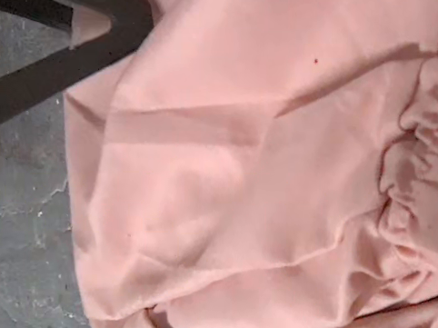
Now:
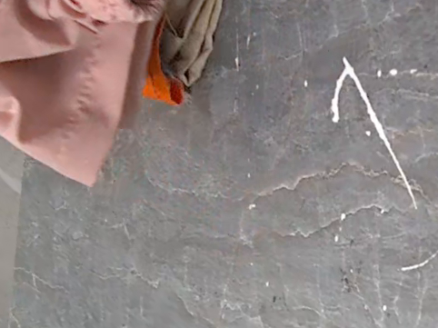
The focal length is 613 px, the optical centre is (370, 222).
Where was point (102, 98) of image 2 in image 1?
moved
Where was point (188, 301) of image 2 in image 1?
[10, 310]
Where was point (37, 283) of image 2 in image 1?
out of view
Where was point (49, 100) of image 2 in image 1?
moved
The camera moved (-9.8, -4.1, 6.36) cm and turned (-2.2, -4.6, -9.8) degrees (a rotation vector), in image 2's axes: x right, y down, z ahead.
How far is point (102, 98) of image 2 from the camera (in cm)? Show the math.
Match in image 1: it moved, so can't triangulate
Depth by eye ~ 28.7 cm
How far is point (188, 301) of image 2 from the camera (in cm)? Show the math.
Match in image 1: (10, 310)
Lens distortion: small, but non-square pixels can throw off triangulation
Depth by eye ~ 34.3 cm
